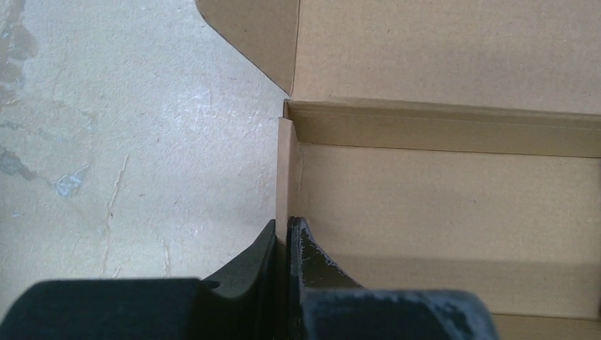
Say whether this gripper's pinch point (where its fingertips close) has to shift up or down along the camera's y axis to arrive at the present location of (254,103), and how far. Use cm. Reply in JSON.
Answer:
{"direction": "up", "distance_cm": 6.3}

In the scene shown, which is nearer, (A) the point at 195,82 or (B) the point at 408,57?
(B) the point at 408,57

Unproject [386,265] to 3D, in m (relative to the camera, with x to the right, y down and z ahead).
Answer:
(0.048, 0.055, 0.180)

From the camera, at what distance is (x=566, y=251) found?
17.6 cm

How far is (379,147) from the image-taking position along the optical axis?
17.3 centimetres

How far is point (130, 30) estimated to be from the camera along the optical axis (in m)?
0.17

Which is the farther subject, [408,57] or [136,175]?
[136,175]

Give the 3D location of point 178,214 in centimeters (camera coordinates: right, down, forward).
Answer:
(-7.8, 2.6, 18.6)

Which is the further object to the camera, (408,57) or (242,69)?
(242,69)

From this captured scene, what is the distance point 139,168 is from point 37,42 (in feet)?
0.29

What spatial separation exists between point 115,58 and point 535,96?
0.685ft

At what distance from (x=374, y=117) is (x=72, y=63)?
172mm

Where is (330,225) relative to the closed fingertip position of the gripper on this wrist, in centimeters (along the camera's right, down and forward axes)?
(2.3, 0.6, 2.9)

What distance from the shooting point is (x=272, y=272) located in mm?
96

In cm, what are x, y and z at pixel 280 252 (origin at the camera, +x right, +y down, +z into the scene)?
(-0.9, 3.0, 11.4)

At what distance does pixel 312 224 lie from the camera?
17.7 centimetres

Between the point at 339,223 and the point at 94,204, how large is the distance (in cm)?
15.1

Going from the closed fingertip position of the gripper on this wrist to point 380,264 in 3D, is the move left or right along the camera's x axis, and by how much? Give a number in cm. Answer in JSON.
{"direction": "right", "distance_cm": 5.2}

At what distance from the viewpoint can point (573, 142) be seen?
0.15 m

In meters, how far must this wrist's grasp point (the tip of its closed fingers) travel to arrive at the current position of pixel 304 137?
0.05

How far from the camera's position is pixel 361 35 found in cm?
12.2

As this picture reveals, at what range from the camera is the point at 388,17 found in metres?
0.12

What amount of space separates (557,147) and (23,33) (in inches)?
11.71

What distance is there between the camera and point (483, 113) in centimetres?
12.3

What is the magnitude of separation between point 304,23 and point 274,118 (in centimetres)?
6.1
